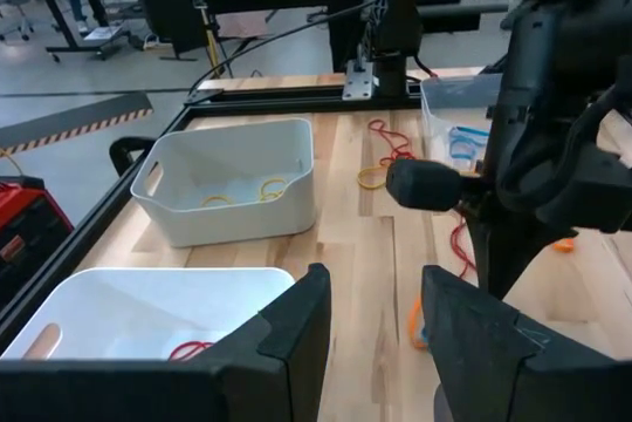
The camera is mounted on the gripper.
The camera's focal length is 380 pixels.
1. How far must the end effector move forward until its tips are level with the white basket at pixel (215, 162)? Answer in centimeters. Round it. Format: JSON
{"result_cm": 41}
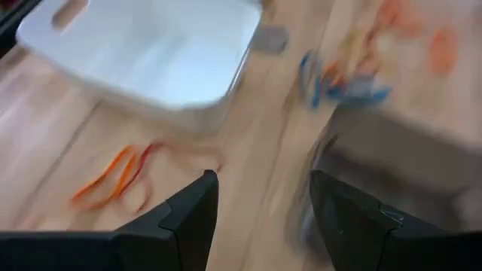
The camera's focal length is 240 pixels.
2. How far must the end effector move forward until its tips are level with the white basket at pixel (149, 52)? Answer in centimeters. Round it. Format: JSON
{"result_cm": 23}
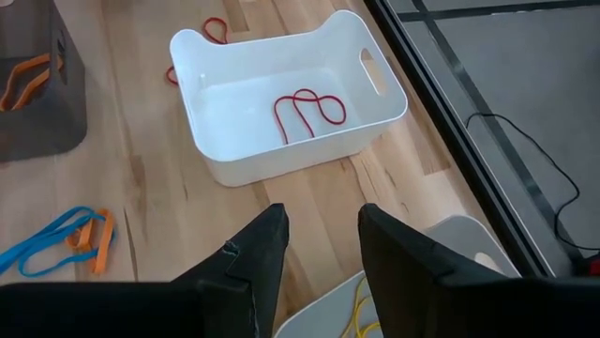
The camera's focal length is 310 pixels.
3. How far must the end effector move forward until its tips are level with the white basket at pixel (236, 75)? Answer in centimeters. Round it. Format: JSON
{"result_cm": 26}
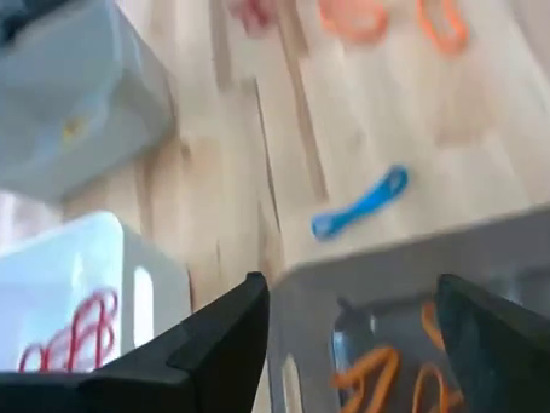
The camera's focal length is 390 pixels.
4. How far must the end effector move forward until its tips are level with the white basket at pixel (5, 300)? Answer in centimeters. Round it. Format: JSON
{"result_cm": 19}
